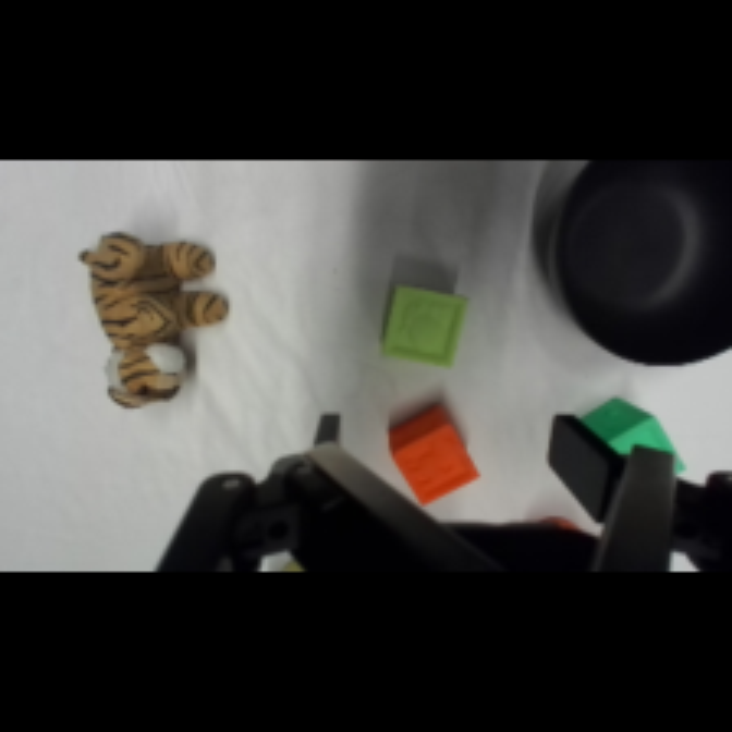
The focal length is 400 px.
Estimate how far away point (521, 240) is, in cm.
33.8
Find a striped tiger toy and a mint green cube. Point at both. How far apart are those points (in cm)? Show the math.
Striped tiger toy: pixel (142, 308), depth ≈ 28.3 cm
Mint green cube: pixel (423, 325), depth ≈ 30.2 cm
Offset across the image ≈ 20.4 cm
Depth offset = 30.2 − 28.3 = 1.9 cm
Distance = √(offset across the image² + depth offset²) = √(20.4² + 1.9²) = 20.5 cm
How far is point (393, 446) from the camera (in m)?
0.337
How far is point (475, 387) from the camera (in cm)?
36.5
